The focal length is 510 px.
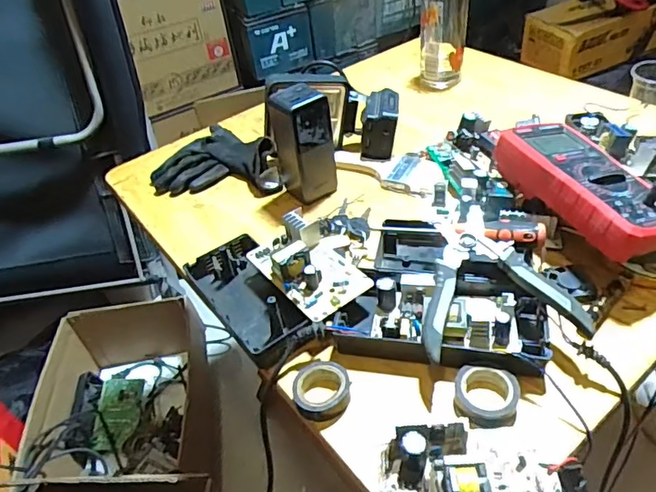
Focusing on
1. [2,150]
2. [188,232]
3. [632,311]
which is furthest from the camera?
[2,150]

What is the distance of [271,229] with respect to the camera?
0.591 m

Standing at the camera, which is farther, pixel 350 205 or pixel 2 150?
pixel 2 150

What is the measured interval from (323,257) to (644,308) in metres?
0.299

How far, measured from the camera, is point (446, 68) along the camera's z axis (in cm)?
79.0

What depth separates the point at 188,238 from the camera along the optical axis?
58.7 centimetres

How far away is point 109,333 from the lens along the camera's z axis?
105.4cm

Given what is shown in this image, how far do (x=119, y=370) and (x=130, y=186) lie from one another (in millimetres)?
549

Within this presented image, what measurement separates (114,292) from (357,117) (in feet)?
2.829

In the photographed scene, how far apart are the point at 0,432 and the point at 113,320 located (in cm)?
28.3

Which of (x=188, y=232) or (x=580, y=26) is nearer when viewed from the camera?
(x=188, y=232)

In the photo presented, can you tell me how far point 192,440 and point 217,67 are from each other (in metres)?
0.977

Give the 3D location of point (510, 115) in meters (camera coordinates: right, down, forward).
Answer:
(0.259, -0.185, 0.712)

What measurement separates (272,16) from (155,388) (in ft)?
3.078

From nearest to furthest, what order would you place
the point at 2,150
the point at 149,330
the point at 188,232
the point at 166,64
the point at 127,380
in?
the point at 188,232 < the point at 2,150 < the point at 127,380 < the point at 149,330 < the point at 166,64

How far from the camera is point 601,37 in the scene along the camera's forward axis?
4.727ft

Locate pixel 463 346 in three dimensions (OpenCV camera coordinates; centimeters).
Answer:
(11.6, 8.6, 43.1)

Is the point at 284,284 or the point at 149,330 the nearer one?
the point at 284,284

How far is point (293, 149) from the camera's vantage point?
1.884ft

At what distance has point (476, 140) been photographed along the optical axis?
23.86 inches

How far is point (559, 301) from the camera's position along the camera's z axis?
41.3 centimetres

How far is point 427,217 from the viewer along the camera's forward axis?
1.906 feet

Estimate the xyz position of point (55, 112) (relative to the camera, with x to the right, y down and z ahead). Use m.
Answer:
(-0.627, -0.308, 1.184)
